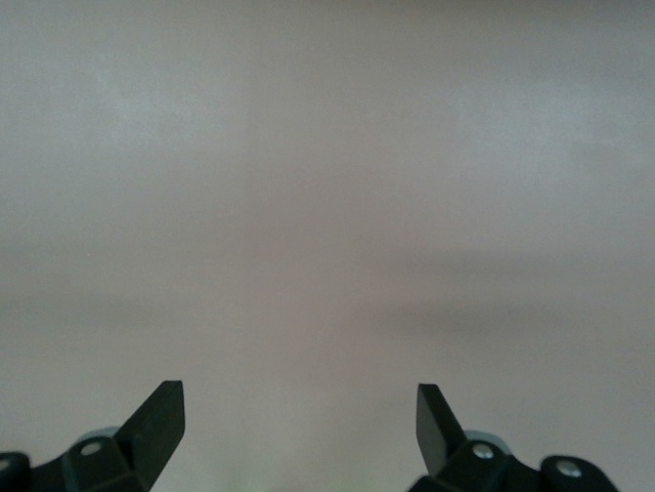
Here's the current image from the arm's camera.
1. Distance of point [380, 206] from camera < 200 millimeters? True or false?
false
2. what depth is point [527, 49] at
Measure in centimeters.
53.9 centimeters
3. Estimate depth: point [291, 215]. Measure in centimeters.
57.0 centimeters
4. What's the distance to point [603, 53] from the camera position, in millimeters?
544 millimeters
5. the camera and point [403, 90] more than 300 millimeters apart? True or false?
true
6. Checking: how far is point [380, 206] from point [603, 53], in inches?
14.7 inches
